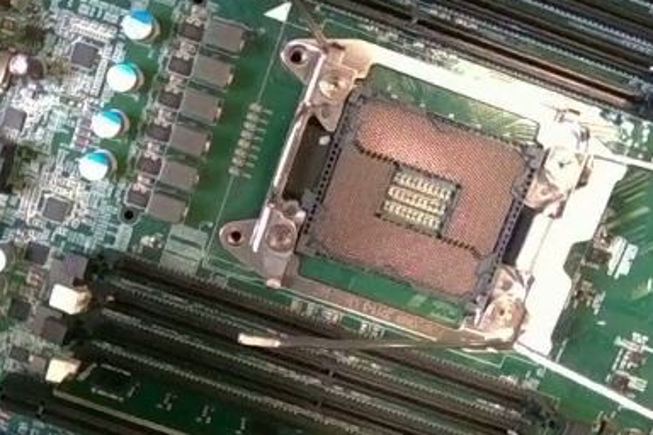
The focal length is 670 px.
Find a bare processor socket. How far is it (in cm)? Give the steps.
Location: (412, 196)
Endpoints: (284, 143), (576, 244)
Size in pixels = sqrt((576 - 284)^2 + (244 - 143)^2) = 309 px
True size ≈ 8.8 cm
Distance = focal length * true size / size in pixels = 670 * 8.8 / 309 = 19.1 cm
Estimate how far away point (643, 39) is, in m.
0.190
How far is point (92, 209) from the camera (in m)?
0.202
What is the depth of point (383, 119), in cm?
19.5
